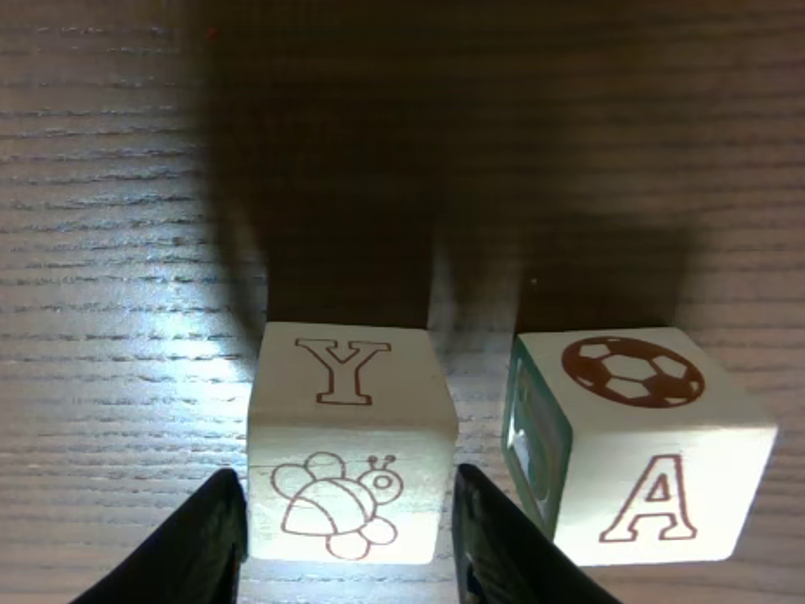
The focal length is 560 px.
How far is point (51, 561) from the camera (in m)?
0.133
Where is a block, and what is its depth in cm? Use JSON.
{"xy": [352, 423], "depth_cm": 8.0}
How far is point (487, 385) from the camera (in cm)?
11.3
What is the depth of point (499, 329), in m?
0.108
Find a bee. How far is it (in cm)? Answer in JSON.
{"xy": [336, 502], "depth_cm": 8.5}
